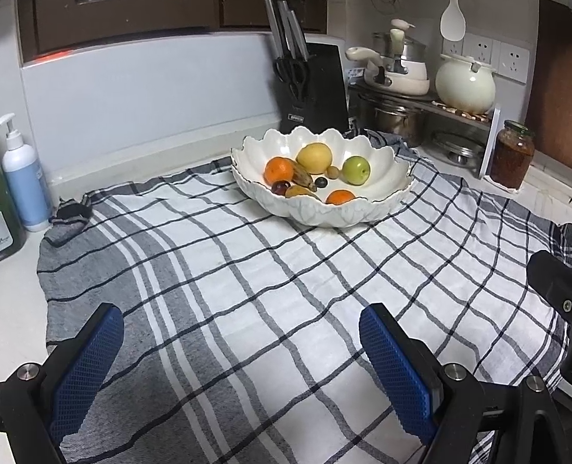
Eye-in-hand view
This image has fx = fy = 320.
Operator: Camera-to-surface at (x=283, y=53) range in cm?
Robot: 58 cm
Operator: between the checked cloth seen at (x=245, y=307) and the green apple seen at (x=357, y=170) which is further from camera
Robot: The green apple
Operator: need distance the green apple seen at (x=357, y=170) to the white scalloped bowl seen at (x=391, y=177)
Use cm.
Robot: 6 cm
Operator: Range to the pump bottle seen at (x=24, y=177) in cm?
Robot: 34 cm
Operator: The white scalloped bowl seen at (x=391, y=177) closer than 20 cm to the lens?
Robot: No
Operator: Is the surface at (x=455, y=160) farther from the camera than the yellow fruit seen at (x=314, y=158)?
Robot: Yes
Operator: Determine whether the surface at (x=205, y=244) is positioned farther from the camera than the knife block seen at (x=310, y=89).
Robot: No
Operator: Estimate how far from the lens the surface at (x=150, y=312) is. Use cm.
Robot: 30 cm
